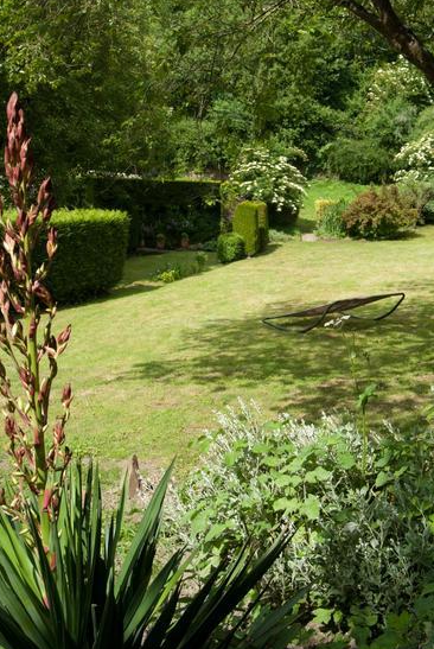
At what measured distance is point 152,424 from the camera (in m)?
6.58

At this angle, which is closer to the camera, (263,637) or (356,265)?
(263,637)

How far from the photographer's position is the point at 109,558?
2289 mm

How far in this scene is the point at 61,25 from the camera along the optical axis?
7.42m

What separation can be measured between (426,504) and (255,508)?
0.82 metres

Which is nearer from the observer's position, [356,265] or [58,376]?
[58,376]

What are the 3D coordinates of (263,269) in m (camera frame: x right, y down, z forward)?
(1.13, -1.32, 16.31)

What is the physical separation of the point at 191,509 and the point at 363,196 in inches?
677

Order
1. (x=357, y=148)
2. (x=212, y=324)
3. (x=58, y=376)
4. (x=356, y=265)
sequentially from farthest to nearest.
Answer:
(x=357, y=148) → (x=356, y=265) → (x=212, y=324) → (x=58, y=376)

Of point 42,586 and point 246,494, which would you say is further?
point 246,494

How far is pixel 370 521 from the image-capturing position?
321cm

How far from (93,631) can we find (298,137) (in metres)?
27.0

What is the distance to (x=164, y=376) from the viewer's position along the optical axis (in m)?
8.34

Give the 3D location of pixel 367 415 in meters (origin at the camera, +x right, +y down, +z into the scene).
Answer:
(1.33, 0.80, 6.03)

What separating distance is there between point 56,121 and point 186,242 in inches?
300

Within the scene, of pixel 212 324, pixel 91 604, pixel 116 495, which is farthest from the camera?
pixel 212 324

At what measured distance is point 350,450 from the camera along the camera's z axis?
3.76 m

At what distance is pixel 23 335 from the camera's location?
153cm

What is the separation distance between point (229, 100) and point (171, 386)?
61.0 feet

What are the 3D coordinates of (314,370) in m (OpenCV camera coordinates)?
(1.13, 0.53, 7.85)

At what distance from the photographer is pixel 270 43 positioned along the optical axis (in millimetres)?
7923

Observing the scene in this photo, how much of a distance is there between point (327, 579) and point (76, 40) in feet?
22.3

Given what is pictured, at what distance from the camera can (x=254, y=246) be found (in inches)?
736
